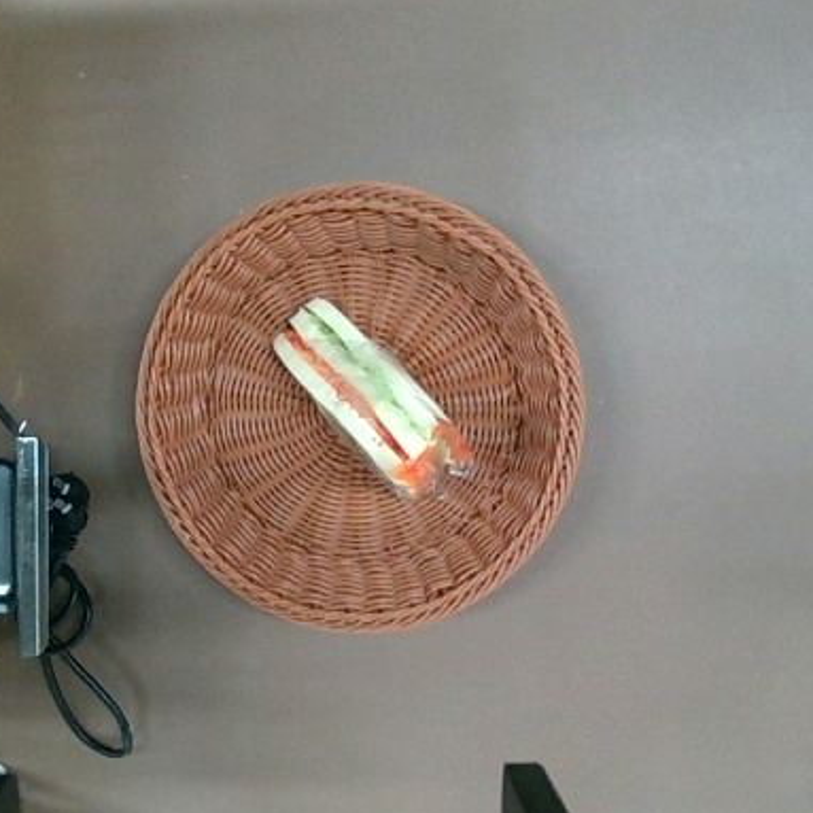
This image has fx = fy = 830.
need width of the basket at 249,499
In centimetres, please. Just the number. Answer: 29.0
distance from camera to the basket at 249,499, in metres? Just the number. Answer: 0.594
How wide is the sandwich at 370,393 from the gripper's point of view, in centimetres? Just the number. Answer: 5.3
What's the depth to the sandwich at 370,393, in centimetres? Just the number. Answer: 48.6
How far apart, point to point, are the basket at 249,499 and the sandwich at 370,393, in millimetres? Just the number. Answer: 154
